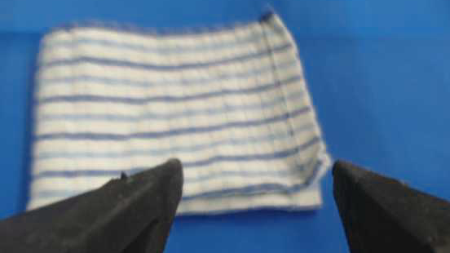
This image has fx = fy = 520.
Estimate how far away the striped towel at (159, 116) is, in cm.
34.0
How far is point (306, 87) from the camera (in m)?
0.366
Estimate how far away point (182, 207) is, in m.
0.323
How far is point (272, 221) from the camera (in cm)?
33.3
